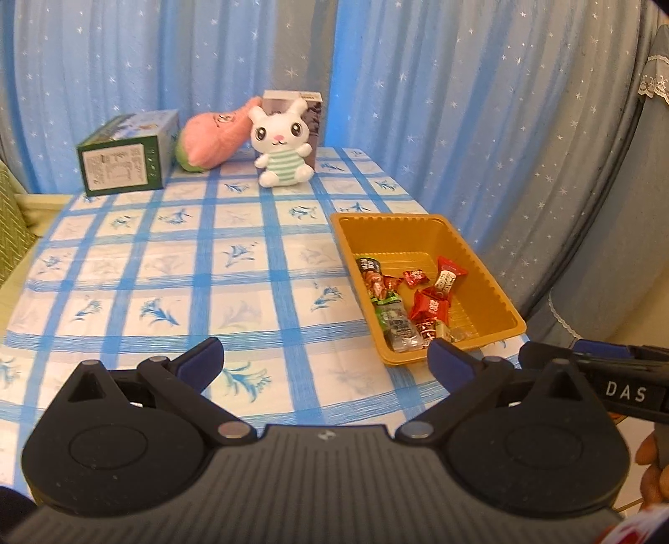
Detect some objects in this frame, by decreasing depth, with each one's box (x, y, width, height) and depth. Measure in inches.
- blue curtain: [326, 0, 315, 307]; 34.0 in
- pink plush toy: [175, 97, 87, 75]; 24.9 in
- gray box: [262, 90, 60, 79]; 24.7 in
- white bunny plush toy: [248, 98, 66, 89]; 24.0 in
- green cardboard box: [77, 110, 102, 86]; 21.3 in
- orange plastic tray: [331, 213, 195, 152]; 21.2 in
- red snack packet: [403, 269, 26, 19]; 18.8 in
- red snack packet: [425, 256, 43, 45]; 17.8 in
- red snack packet: [383, 275, 21, 18]; 17.8 in
- red snack packet: [409, 290, 40, 34]; 16.2 in

